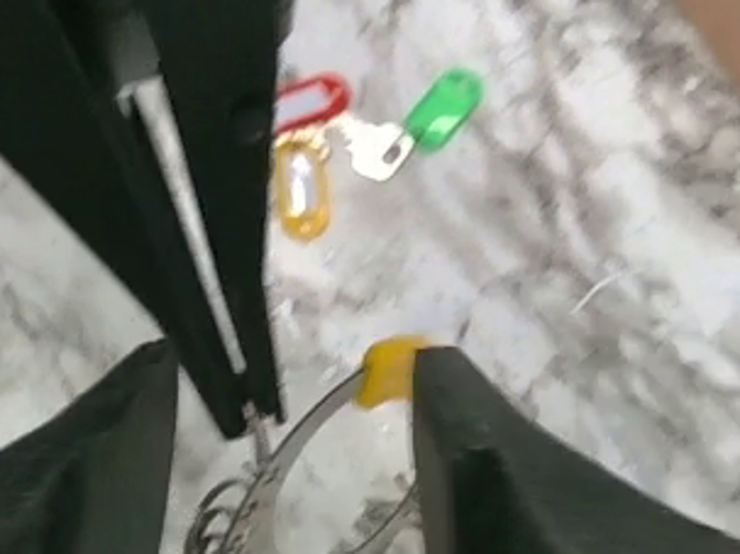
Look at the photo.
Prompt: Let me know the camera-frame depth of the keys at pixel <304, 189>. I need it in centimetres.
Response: Approximately 43.9 cm.

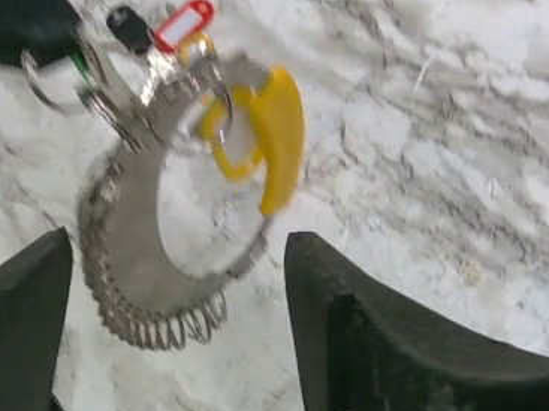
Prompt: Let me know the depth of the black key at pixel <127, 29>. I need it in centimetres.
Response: Approximately 39.9 cm.

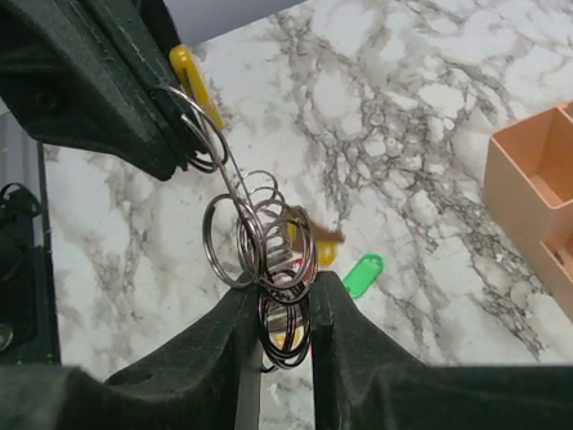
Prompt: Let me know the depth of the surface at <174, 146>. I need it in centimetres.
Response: Approximately 11.4 cm.

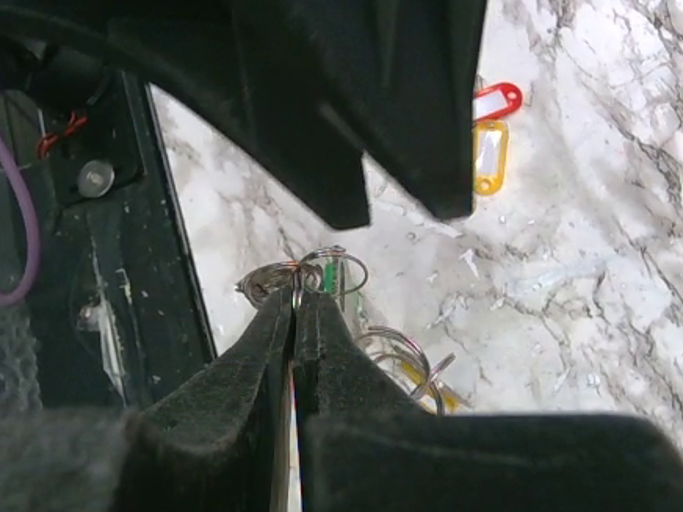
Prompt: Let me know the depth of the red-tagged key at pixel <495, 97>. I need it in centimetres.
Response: Approximately 40.3 cm.

